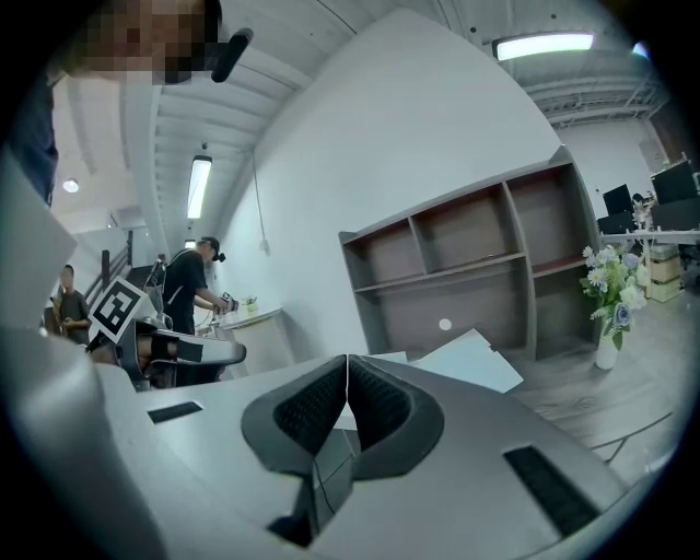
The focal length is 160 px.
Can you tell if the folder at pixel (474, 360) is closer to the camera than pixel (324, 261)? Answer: yes
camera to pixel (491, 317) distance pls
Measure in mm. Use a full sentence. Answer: Looking through the camera, pixel (491, 317) is about 496 mm away.
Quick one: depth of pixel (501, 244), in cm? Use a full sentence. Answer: In this image, the depth of pixel (501, 244) is roughly 44.9 cm.
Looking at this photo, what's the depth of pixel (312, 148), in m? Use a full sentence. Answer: Pixel (312, 148) has a depth from the camera of 0.936 m.
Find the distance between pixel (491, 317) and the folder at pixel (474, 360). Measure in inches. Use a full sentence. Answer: From pixel (491, 317) to the folder at pixel (474, 360) it is 8.1 in.
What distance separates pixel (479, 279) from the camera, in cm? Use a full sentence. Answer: Relative to the camera, pixel (479, 279) sits at a depth of 51.2 cm.
